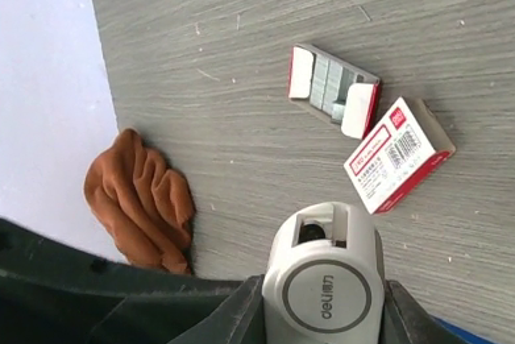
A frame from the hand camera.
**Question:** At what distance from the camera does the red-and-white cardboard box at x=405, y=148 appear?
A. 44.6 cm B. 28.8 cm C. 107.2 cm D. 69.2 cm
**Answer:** B

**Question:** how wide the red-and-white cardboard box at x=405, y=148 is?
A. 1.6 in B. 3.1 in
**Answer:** A

